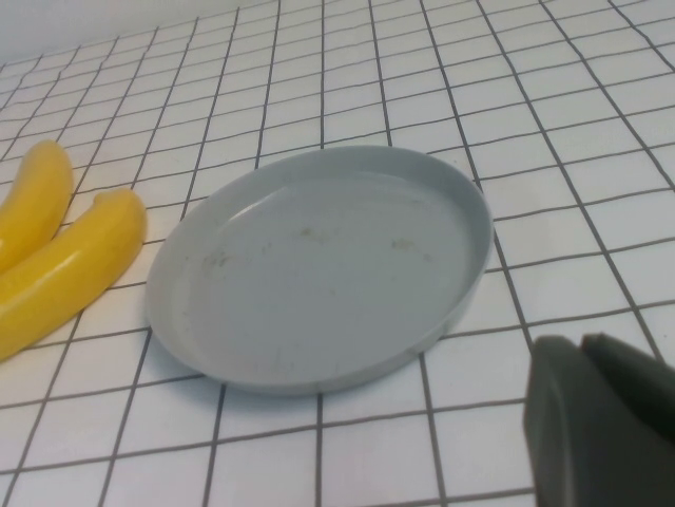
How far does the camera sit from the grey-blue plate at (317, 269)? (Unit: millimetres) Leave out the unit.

359

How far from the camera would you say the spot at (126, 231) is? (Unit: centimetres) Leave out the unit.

39.7

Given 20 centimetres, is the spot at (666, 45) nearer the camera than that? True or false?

False

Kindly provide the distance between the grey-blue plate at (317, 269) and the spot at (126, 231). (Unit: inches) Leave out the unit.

5.0

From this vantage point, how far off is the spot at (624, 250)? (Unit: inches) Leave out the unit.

12.6

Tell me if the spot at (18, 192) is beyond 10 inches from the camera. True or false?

True

